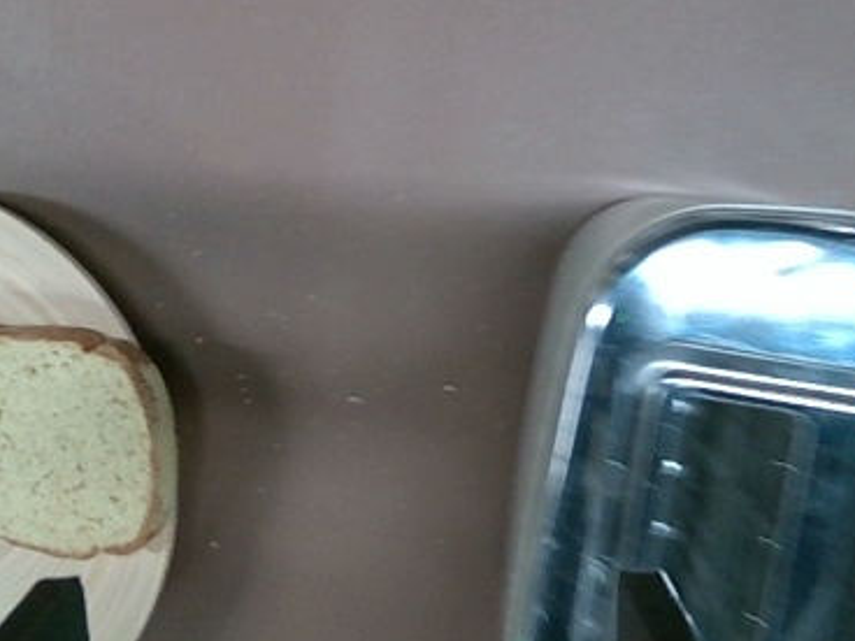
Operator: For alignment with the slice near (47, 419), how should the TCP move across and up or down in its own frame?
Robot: To line the gripper up with the slice near (47, 419) in its own frame, it should move 17.1 centimeters to the left and 5.3 centimeters down.
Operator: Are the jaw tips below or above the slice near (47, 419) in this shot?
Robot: The jaw tips appear below the slice near (47, 419) in the shot.
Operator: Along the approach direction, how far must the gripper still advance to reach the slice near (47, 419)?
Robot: The forward offset of the slice near (47, 419) from the gripper's fingertips along the approach axis is 28.7 centimeters.
